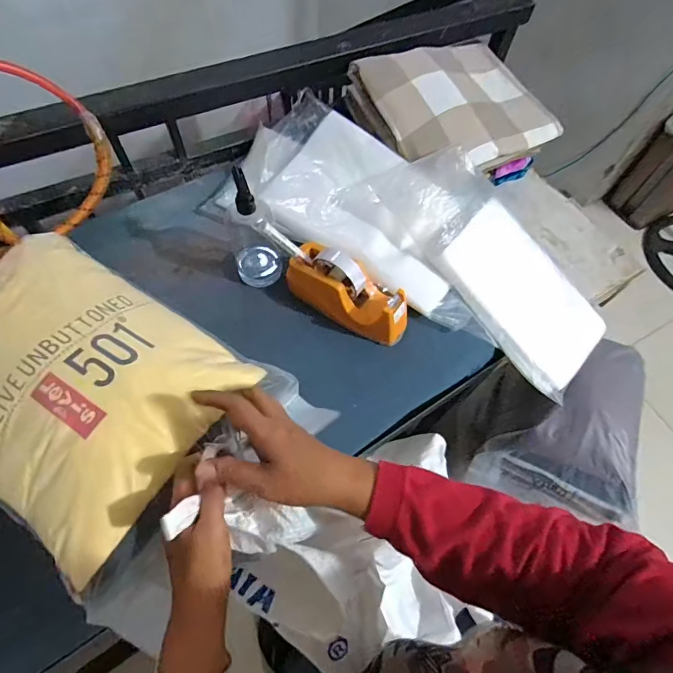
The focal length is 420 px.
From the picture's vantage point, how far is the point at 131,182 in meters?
0.771

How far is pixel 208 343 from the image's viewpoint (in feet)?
1.569

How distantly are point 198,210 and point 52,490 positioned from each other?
0.529 meters

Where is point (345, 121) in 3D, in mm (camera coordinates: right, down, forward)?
(17, -387, 757)

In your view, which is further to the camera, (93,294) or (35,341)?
(93,294)

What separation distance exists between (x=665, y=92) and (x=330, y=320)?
1683mm

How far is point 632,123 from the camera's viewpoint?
5.406ft

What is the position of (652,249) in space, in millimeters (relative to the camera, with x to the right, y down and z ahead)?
(1413, -391, 1877)

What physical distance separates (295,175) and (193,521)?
605 mm

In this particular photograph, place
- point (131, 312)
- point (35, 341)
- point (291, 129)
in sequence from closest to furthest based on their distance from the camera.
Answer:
point (35, 341) < point (131, 312) < point (291, 129)

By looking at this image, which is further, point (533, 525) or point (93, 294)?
point (93, 294)

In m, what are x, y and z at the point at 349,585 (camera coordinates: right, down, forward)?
(0.011, 0.208, 0.351)

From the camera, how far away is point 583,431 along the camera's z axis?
794 mm

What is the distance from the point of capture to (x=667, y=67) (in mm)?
1450

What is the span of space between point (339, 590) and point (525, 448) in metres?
0.610

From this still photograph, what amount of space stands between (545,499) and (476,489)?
64.1cm

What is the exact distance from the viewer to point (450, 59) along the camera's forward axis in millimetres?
809

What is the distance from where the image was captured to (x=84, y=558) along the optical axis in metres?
0.356

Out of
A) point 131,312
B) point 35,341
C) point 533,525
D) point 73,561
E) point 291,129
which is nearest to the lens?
point 533,525

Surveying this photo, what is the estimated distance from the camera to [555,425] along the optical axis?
2.632 feet

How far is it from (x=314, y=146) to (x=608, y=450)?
0.779 m

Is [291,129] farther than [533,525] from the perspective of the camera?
Yes

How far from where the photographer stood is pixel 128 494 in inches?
14.76
